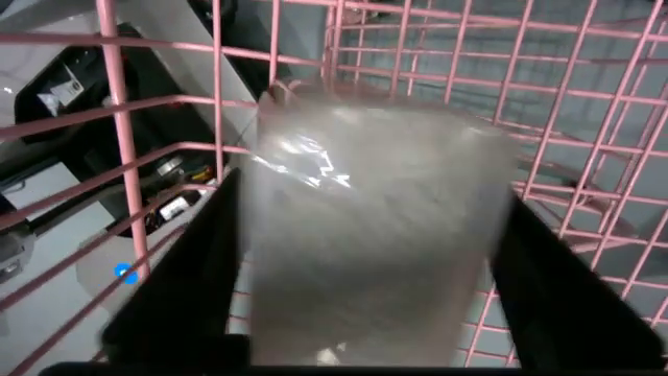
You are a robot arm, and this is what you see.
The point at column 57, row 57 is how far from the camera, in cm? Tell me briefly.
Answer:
Roughly 65.9 centimetres.
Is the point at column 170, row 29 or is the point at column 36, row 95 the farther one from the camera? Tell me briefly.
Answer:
The point at column 36, row 95 is more distant.
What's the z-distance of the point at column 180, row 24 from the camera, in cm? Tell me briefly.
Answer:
The camera is 50.8 centimetres from the point at column 180, row 24.
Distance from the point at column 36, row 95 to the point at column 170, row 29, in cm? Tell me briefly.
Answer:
Best guess: 41.6 centimetres.
